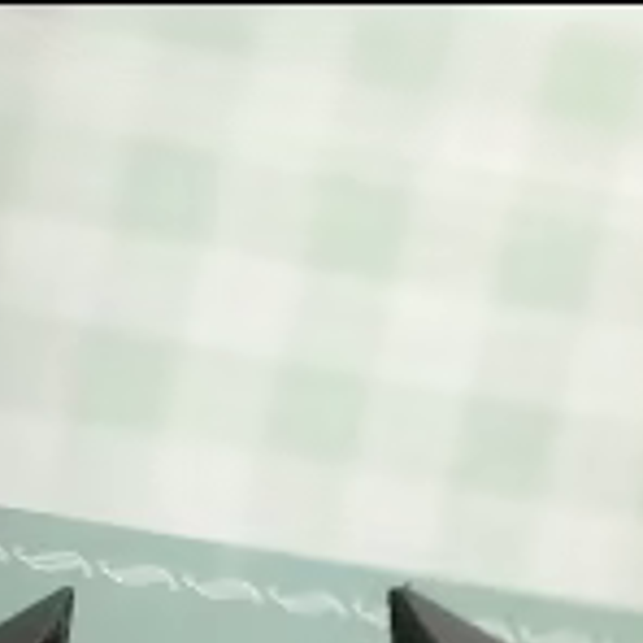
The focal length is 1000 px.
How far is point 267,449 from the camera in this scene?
16.70 inches

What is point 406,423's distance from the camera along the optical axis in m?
0.433

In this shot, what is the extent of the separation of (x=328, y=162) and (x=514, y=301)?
0.329 feet

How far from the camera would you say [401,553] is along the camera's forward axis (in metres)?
0.429

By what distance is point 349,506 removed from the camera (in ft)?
1.401

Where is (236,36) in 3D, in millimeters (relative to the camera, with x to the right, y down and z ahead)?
(-37, -120, 436)

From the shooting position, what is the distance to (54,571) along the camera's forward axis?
0.409 m

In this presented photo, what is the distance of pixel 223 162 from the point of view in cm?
43.2

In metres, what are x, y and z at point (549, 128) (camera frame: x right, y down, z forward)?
(0.097, -0.082, 0.450)

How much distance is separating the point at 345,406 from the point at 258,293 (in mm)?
61

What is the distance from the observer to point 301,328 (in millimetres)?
430

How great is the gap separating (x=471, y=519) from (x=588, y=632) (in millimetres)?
72

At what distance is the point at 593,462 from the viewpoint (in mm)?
443

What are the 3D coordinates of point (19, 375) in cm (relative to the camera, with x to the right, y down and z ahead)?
(-12.8, 2.2, 41.3)

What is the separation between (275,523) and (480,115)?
0.196 m

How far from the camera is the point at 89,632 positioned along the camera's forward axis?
1.340 ft

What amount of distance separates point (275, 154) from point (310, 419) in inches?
4.50

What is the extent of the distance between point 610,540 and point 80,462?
232mm
